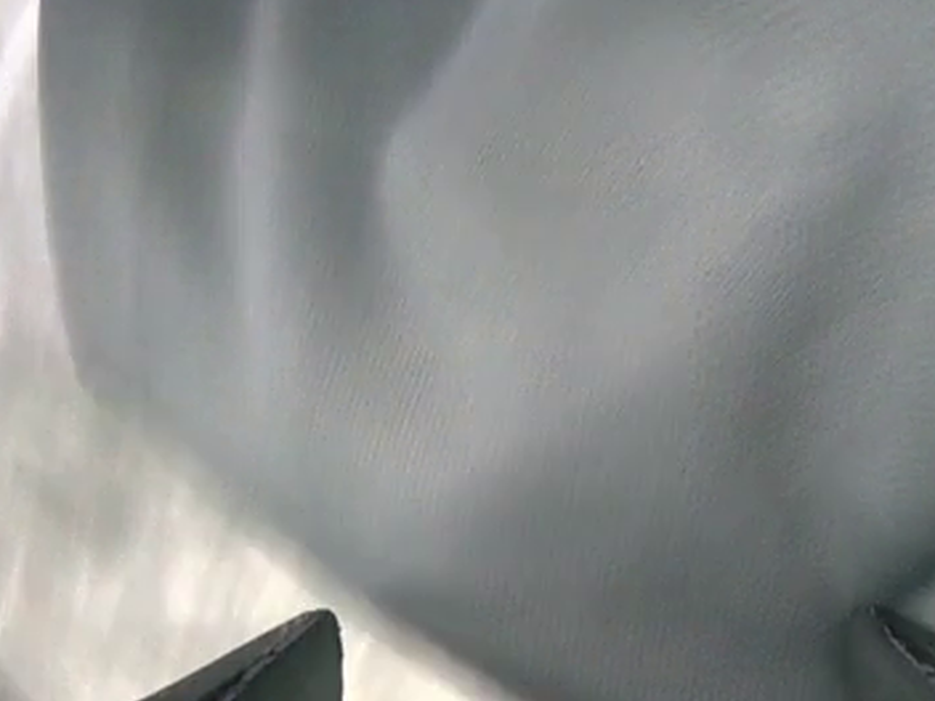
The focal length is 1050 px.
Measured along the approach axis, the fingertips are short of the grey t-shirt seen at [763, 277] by 0.03 meters.
